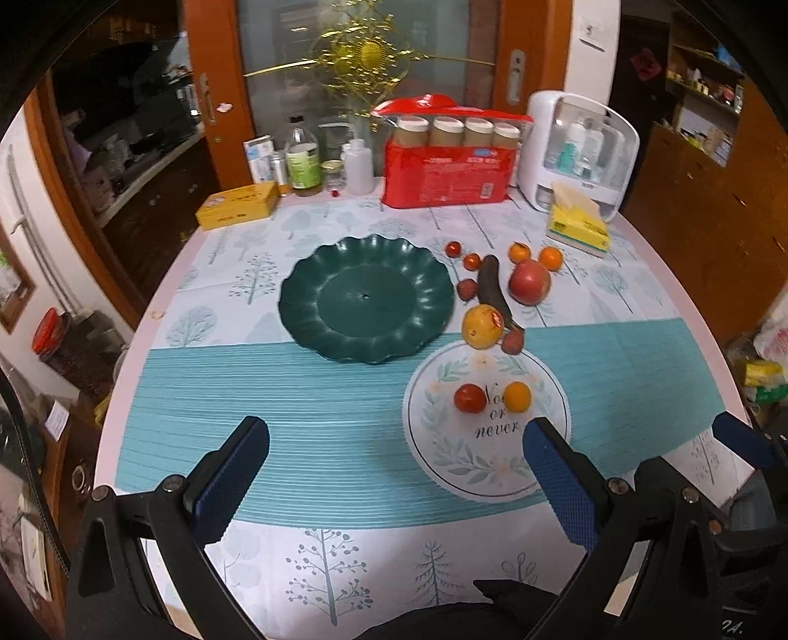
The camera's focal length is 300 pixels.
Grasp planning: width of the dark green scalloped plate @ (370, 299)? 23.9 centimetres
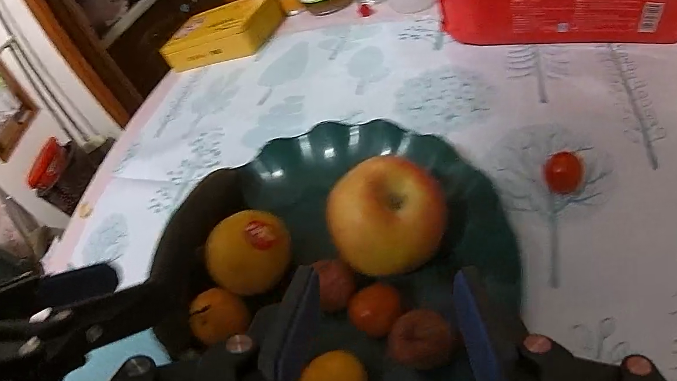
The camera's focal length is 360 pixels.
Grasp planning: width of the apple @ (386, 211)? 6.3 centimetres
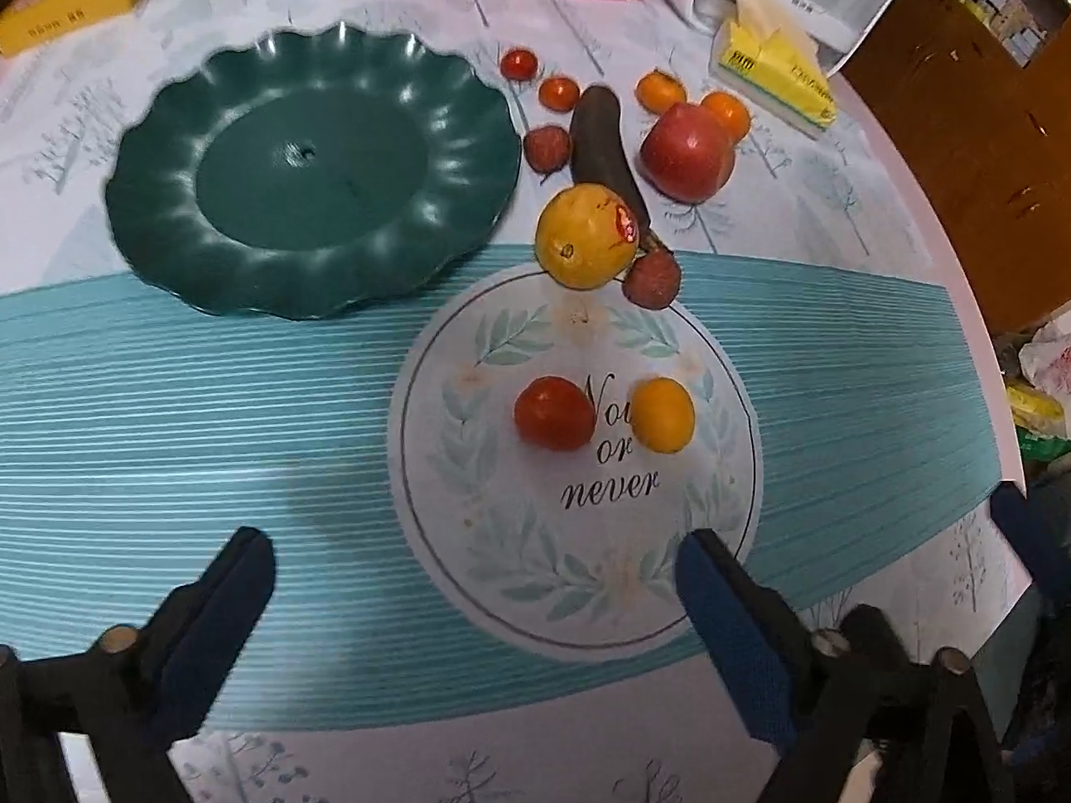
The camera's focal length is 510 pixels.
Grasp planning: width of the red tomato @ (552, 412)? 3.6 centimetres
